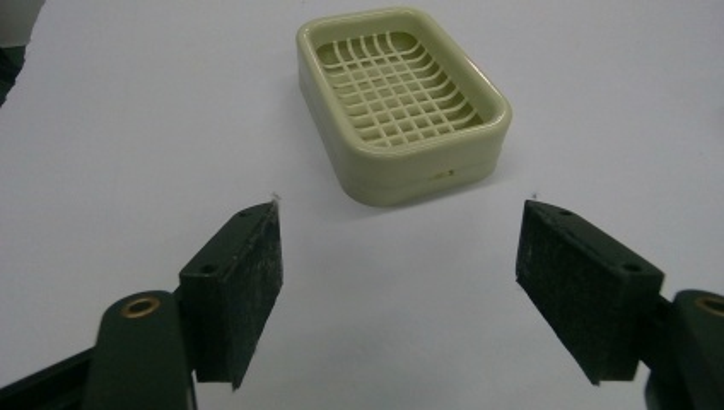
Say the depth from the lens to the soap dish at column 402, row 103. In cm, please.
Depth: 20.1 centimetres.

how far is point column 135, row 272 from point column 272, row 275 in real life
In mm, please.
Somewhere around 100 millimetres.

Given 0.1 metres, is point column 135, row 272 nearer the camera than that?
No.

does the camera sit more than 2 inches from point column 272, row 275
Yes.

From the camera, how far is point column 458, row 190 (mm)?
It's roughly 187 millimetres from the lens.

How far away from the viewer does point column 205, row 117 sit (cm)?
I'd say 21.8 centimetres.

